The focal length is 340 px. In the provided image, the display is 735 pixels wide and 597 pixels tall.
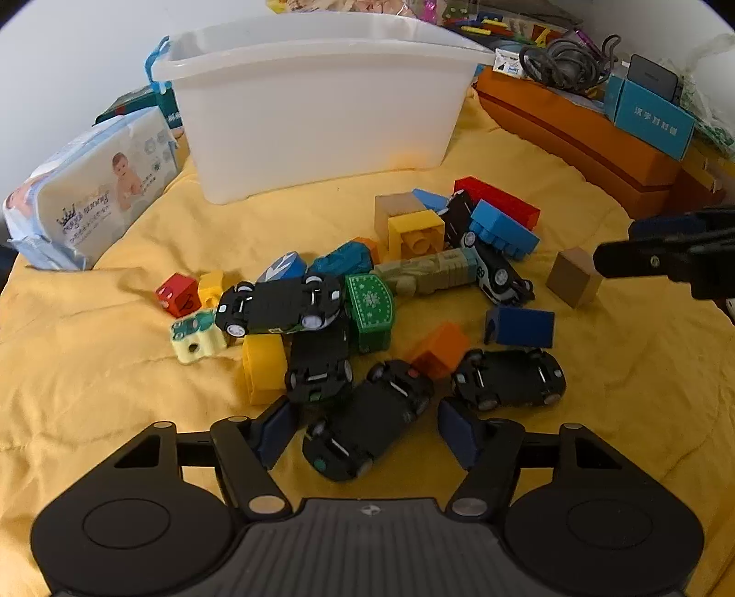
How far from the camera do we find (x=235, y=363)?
169 mm

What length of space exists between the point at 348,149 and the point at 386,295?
171 millimetres

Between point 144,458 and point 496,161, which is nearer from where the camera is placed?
point 144,458

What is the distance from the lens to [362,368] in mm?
173

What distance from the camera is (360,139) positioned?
265 mm

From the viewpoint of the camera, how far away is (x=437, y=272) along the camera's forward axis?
0.193 metres

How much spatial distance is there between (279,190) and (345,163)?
0.063 meters

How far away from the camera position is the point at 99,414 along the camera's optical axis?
0.468 ft

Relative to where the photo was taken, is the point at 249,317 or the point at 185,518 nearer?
the point at 185,518

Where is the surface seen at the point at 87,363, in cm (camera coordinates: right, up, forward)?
(-17.3, -2.4, 15.9)

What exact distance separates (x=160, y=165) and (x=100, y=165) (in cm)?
7.9

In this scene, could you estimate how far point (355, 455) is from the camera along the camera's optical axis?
0.133m

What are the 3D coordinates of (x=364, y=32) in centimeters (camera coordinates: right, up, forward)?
(-0.3, 34.1, 29.1)

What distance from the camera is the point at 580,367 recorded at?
6.86 inches

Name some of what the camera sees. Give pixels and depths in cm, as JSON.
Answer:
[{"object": "black toy car", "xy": [368, 432], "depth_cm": 14.0}, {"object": "white plastic bin", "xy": [313, 101], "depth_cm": 21.5}, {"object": "yellow cloth", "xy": [115, 368], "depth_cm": 16.0}, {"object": "tan cube", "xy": [574, 278], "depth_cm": 19.6}]

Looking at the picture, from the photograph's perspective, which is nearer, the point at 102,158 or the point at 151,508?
the point at 151,508

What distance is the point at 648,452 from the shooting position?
0.443 ft

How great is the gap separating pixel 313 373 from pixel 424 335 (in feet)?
0.224
